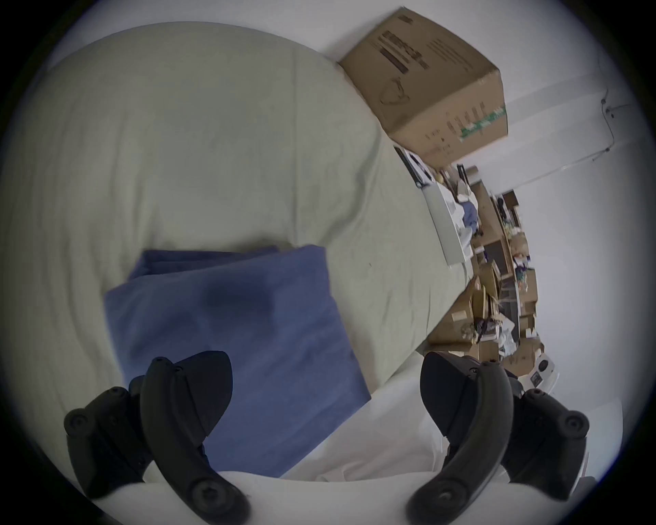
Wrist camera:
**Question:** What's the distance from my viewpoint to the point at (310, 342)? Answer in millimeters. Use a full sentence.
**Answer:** The point at (310, 342) lies at roughly 203mm from the camera.

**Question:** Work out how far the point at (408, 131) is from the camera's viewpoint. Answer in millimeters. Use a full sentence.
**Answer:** The estimated depth of the point at (408, 131) from the camera is 552mm.

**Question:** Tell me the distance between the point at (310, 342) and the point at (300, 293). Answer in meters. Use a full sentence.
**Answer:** The point at (310, 342) and the point at (300, 293) sit about 0.056m from each other.

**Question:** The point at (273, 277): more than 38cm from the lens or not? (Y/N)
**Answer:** N

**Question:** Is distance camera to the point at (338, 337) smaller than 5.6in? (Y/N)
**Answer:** N

